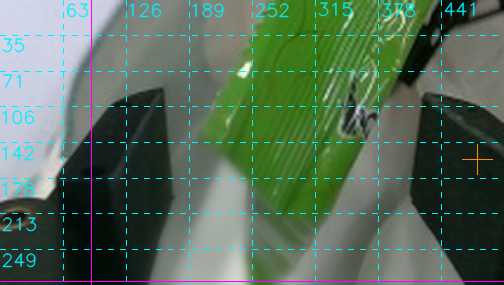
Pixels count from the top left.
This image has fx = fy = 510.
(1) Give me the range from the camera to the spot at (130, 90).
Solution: 22.2 centimeters
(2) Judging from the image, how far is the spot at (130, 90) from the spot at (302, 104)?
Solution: 11.6 centimeters
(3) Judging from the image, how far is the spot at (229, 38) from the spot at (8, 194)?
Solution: 15.4 centimeters
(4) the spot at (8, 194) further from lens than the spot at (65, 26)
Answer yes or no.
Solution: no
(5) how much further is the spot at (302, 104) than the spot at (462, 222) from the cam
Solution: 3.4 centimeters
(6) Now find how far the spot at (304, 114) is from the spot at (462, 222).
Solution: 4.8 centimeters
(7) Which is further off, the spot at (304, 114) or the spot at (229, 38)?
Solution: the spot at (229, 38)
